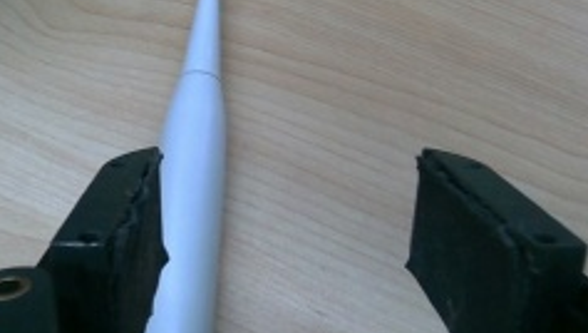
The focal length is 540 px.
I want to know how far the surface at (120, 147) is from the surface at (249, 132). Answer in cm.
~4.9 centimeters
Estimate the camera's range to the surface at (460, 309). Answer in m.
Approximately 0.088 meters.
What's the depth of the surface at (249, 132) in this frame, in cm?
Depth: 20.5 centimeters.
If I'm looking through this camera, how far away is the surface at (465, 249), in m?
0.085 meters.
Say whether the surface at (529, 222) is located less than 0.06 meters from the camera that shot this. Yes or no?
no
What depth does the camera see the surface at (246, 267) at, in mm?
About 182 millimeters.
